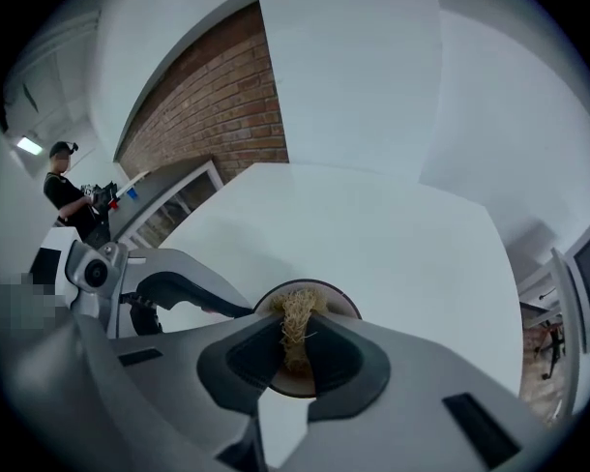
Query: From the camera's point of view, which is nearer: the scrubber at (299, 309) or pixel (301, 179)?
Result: scrubber at (299, 309)
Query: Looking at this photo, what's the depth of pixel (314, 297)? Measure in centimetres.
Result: 10.7
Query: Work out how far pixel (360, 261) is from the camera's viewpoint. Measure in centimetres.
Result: 21.0
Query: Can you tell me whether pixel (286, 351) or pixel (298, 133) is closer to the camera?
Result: pixel (286, 351)
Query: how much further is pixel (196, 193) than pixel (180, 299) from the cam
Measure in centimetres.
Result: 113.6
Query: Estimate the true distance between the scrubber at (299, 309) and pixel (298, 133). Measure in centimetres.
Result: 46.9
